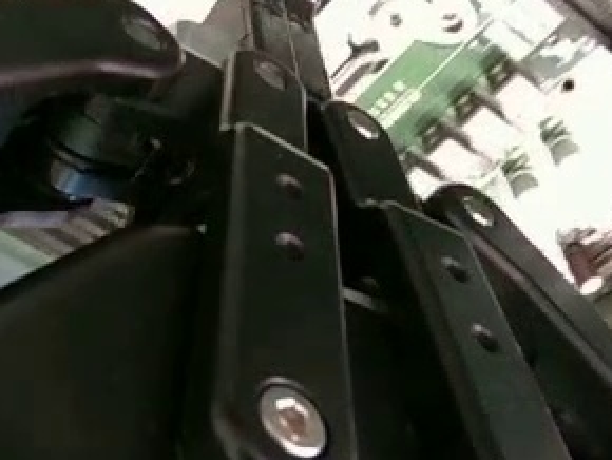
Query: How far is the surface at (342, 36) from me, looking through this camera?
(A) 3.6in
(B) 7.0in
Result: B
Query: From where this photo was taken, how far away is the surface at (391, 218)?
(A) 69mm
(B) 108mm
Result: B
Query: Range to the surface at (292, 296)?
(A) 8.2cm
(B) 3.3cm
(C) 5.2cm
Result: A
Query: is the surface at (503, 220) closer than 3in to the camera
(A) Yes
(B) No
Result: B
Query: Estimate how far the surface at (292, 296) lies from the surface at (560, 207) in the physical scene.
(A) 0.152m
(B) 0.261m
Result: A
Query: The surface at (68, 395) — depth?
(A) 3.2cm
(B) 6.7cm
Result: B
